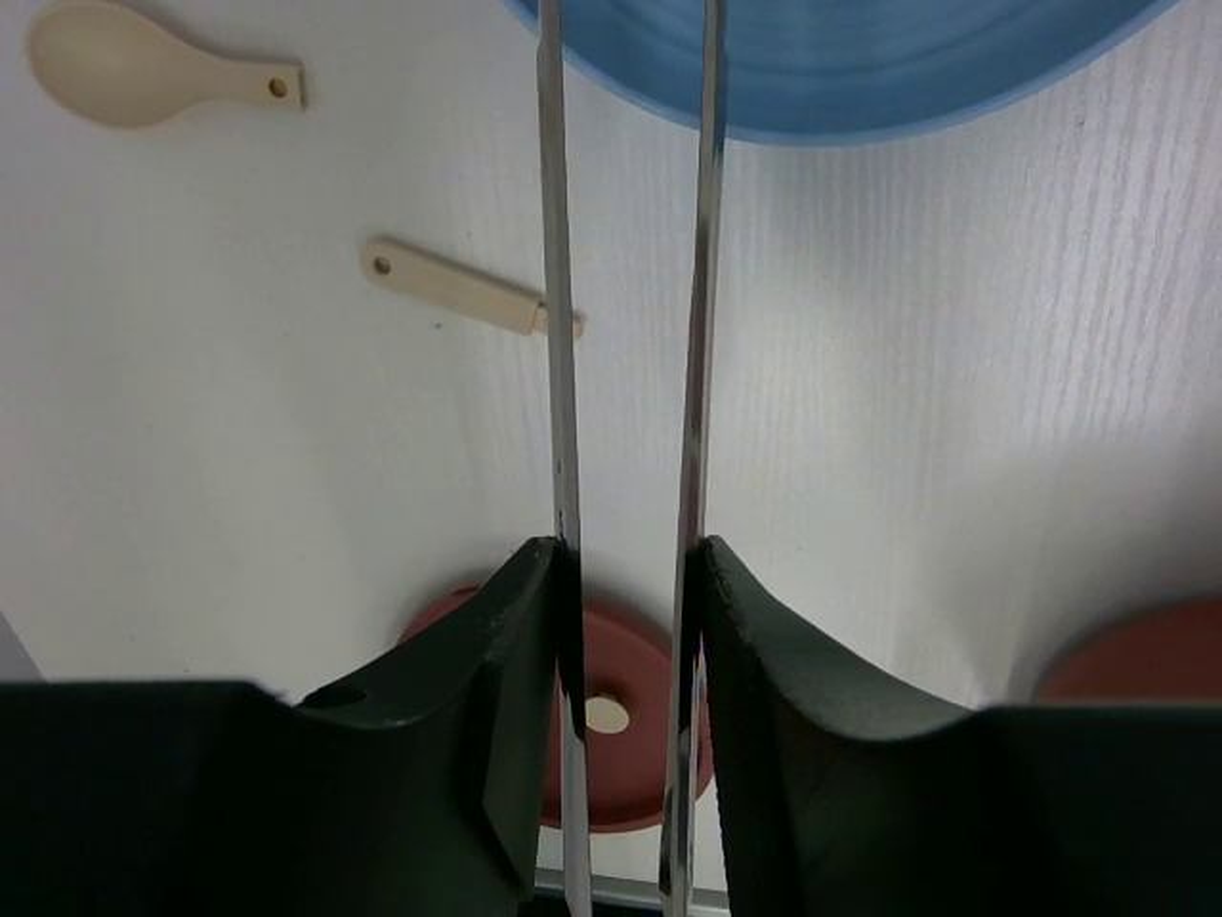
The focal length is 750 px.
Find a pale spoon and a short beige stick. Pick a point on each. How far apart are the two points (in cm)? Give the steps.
Pale spoon: at (136, 67), depth ≈ 21.3 cm
Short beige stick: at (459, 287), depth ≈ 23.5 cm
Difference in the image plane ≈ 10.6 cm
Depth difference = 23.5 − 21.3 = 2.2 cm
Distance = √(difference in the image plane² + depth difference²) = √(10.6² + 2.2²) = 10.8 cm
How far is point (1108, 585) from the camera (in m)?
0.25
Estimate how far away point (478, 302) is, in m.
0.24
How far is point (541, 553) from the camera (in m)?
0.13
